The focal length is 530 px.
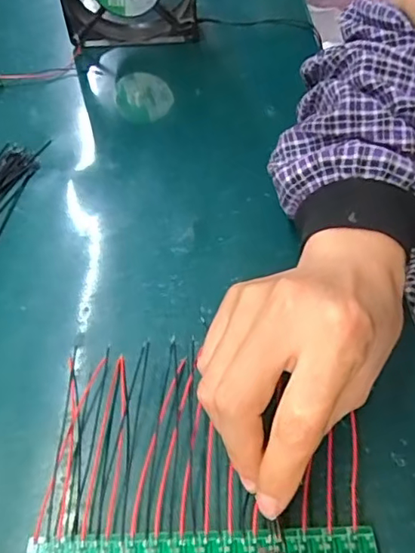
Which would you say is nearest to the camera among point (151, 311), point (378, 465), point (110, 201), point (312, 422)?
point (312, 422)

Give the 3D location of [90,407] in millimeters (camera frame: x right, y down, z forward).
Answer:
(-63, 70, 290)

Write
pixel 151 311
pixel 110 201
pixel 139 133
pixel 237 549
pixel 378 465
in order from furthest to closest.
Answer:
pixel 139 133, pixel 110 201, pixel 151 311, pixel 378 465, pixel 237 549

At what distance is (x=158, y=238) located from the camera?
14.00 inches

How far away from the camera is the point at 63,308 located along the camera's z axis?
0.326m

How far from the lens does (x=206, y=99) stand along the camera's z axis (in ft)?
1.524

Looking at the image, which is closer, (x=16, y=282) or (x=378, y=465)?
(x=378, y=465)

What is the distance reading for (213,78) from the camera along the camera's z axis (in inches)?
18.83

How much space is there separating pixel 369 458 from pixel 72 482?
147 mm

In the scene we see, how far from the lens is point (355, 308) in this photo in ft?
0.716

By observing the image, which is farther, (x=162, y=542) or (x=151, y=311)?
(x=151, y=311)

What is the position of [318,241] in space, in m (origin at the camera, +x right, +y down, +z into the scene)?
(0.061, -0.020, 0.295)

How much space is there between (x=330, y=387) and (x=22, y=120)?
0.341 meters

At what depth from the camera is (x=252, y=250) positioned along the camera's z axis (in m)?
0.347

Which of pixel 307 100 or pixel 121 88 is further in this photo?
pixel 121 88

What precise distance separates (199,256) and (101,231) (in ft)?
0.231

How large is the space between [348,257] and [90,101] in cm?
28.9

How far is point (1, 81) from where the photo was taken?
0.453 metres

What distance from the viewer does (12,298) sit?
1.087 feet

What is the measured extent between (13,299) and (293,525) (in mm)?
205

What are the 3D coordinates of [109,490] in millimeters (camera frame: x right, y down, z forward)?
(-48, 104, 267)

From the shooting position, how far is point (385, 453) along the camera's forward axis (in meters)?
0.271

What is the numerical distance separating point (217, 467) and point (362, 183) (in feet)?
0.559
